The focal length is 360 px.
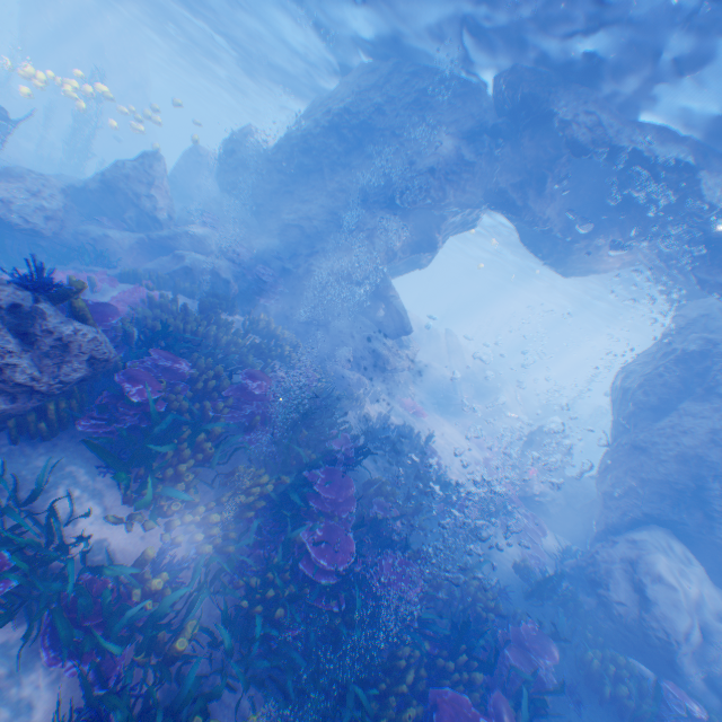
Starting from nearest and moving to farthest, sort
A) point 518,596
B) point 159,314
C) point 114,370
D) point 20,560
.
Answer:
point 20,560
point 114,370
point 159,314
point 518,596

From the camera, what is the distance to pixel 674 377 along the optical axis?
12.3 metres

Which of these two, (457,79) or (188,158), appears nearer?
(457,79)

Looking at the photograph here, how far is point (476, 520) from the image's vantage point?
11312 mm

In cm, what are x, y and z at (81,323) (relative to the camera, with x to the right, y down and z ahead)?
(-440, -60, 569)

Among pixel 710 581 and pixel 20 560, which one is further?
pixel 710 581

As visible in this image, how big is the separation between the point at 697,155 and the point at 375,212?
33.2 ft

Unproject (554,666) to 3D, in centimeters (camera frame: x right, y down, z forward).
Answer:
(463, 730, 864)

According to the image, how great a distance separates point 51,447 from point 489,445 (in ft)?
72.4

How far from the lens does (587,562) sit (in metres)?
11.1

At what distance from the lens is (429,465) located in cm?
1388

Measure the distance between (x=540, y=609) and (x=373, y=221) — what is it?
47.3 feet

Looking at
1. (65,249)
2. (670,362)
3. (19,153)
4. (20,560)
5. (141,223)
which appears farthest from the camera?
(19,153)

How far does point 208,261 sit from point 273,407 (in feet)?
26.7

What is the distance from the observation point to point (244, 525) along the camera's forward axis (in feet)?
21.8

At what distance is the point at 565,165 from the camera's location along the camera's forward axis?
11.9 meters

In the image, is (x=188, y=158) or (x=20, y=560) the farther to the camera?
(x=188, y=158)

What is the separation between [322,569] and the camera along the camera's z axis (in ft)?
21.5

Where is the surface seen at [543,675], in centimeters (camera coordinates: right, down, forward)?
(399, 689, 791)

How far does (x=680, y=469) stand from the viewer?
11.0 meters

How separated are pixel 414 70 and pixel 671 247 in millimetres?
11116

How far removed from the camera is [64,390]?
17.9 feet

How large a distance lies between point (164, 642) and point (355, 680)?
302 cm
